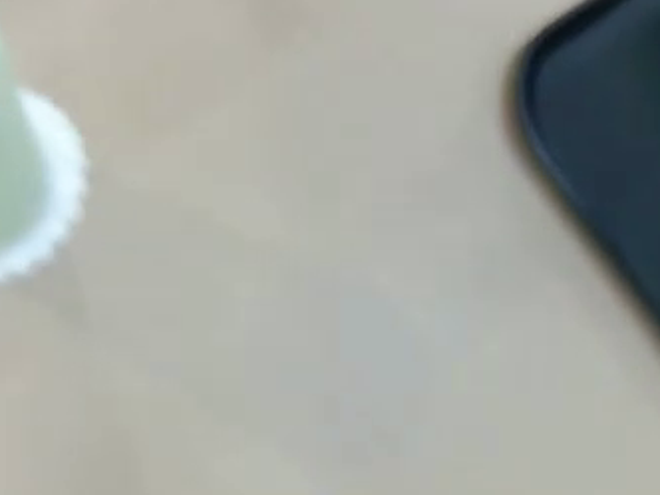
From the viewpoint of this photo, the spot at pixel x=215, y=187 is 35.3 centimetres away.
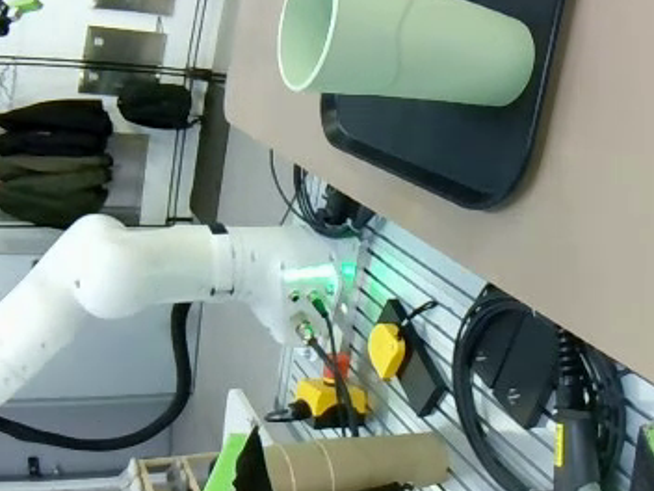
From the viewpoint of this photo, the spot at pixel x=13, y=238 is 417.5 centimetres away.
